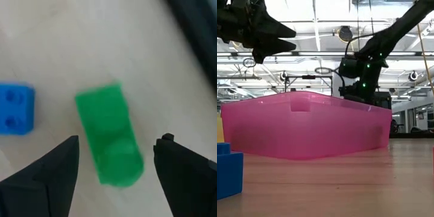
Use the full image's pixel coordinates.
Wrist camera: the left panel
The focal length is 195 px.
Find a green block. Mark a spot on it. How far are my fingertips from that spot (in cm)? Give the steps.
Where the fingertips would meet: pixel (114, 142), depth ≈ 10.9 cm
Green block: pixel (110, 141), depth ≈ 13.4 cm
Ahead = object depth - fingertip depth = 13.4 - 10.9 = 2.5 cm
Right of the fingertips ≈ -0.1 cm
Down from the fingertips ≈ 0.4 cm
Straight-line distance = √(ahead² + right² + down²) = √(2.5² + (-0.1)² + 0.4²) = 2.5 cm
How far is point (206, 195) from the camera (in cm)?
6.1
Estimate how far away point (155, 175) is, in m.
0.146
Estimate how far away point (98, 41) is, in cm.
14.1
